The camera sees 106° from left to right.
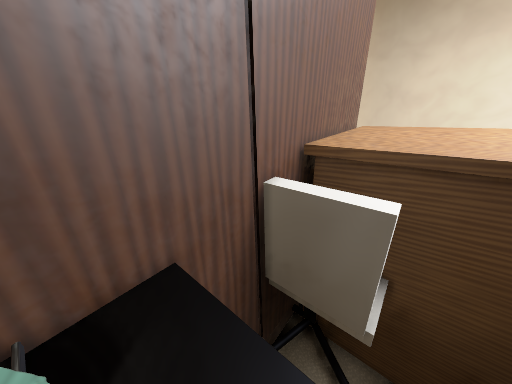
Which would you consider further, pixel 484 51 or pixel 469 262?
pixel 484 51

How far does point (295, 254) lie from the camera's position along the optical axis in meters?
0.55

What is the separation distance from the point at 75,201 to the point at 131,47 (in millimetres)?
209

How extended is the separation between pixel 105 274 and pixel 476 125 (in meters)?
3.85

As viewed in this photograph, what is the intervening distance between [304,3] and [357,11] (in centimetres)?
44.4

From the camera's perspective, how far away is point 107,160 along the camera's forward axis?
0.26 meters

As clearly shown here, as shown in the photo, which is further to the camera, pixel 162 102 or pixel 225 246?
pixel 225 246

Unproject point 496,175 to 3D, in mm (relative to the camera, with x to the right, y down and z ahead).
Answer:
(496, -34, 400)

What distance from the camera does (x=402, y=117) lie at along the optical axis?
9.533 ft

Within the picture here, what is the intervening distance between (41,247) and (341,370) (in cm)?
100.2

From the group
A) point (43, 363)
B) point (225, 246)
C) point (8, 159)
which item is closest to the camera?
point (8, 159)

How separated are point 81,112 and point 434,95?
3.74 m

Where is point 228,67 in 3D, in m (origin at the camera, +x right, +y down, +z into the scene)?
(-0.052, -0.237, 0.369)

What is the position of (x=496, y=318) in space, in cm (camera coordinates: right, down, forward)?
(61.5, 32.3, 49.7)

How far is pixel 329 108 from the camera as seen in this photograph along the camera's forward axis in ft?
2.53

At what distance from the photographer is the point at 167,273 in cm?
35.0

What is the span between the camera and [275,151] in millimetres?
551

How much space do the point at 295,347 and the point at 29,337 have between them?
95.7 centimetres

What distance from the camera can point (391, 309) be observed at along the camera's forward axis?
0.67m

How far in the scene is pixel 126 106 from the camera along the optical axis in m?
0.26

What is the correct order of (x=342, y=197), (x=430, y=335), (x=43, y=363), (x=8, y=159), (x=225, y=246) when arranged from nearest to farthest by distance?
(x=8, y=159) → (x=43, y=363) → (x=342, y=197) → (x=225, y=246) → (x=430, y=335)

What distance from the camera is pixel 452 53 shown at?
7.897ft

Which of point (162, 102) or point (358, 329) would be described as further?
point (358, 329)
